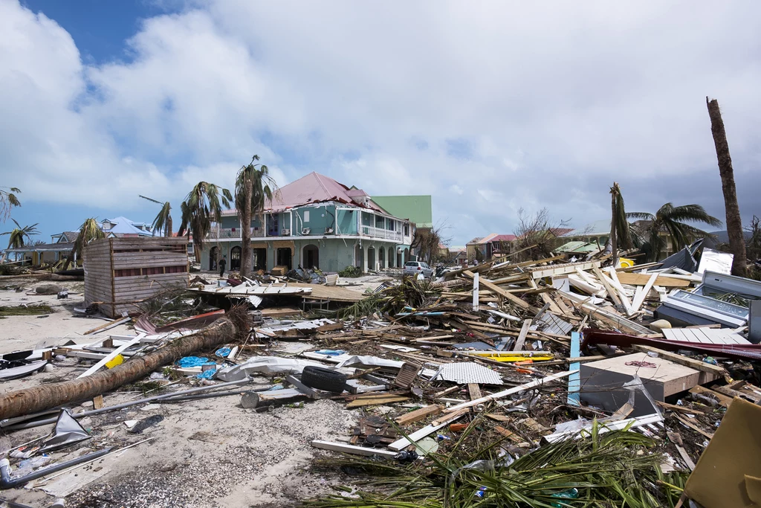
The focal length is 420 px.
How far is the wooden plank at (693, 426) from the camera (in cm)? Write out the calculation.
Opposite edges: (675, 415), (711, 438)
Real span ≈ 42.8 cm
Span in the image = √((711 - 675)² + (438 - 415)²) = 43 px
Depth = focal length × real span / span in the image = 420 × 42.8 / 43 = 418.0 cm
